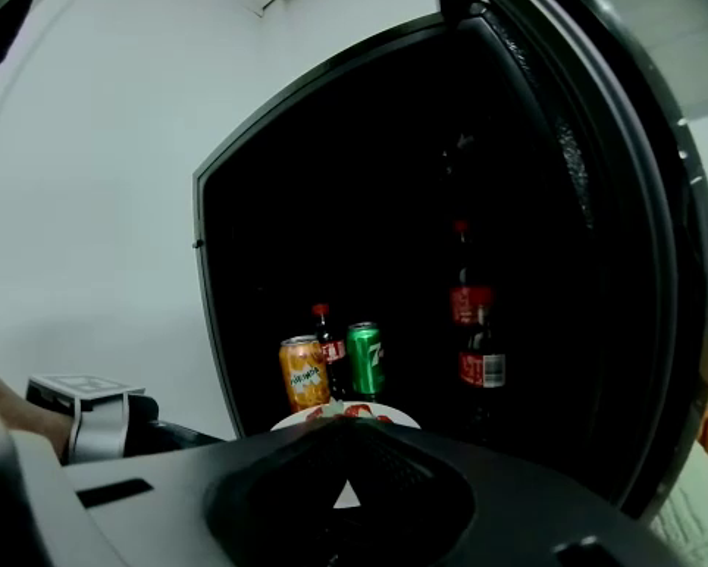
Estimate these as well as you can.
### Is the surface at (357, 359) located more distant from the camera compared to the open fridge seen at (200, 237)? Yes or no?
Yes

### Need the farther of the green can seen at (366, 357) and the orange can seen at (303, 372) from the camera.
The green can

### In terms of depth, which comes first from the camera: the surface at (323, 309) or the surface at (199, 243)?
The surface at (199, 243)

### Work out how far the orange can seen at (303, 372) is from the surface at (353, 348). Roughly is fine.
9 centimeters

### More than 10 centimeters between the camera and the surface at (203, 163)? Yes or no?
Yes

### What's the range from the camera to the surface at (356, 394)? Roughly is fine.
32 centimeters

### Which one is closer to the lens, the surface at (497, 375) or the surface at (353, 348), in this image?
The surface at (497, 375)

